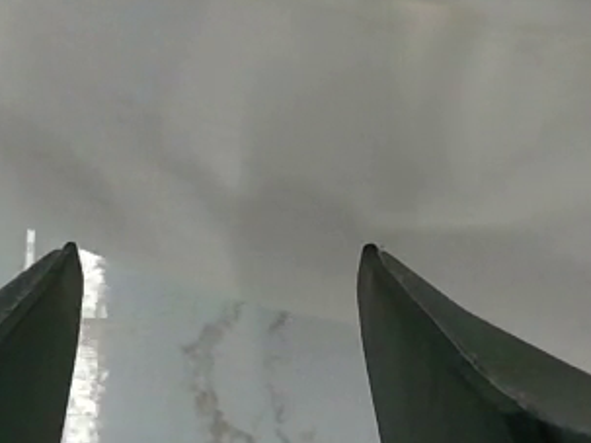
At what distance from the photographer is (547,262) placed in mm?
228

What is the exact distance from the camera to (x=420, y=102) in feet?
0.736

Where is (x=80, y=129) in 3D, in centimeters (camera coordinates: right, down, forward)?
(-6.6, -2.8, 22.9)

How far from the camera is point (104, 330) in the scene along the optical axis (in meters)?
0.235

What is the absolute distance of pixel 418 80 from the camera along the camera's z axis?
224 mm

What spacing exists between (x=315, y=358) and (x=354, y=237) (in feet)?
0.125

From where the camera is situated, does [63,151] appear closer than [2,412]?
No

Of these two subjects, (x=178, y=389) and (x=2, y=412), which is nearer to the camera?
(x=2, y=412)

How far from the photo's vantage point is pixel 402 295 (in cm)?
12.0

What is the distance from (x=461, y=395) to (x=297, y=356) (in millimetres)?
146

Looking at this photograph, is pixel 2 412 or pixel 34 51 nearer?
pixel 2 412

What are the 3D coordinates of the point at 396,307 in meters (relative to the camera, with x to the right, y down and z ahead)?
(0.015, 0.013, 0.121)

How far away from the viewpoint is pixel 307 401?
0.771ft

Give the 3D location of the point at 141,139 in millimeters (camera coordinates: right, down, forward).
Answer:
(-47, -25, 229)

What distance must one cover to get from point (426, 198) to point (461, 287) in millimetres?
28

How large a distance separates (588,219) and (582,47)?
0.161 ft

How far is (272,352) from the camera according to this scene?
0.767ft

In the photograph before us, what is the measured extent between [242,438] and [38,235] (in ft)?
0.291

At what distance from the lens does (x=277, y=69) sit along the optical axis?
0.225 m

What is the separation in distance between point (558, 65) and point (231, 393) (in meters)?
0.136

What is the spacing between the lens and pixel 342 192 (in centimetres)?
22.8
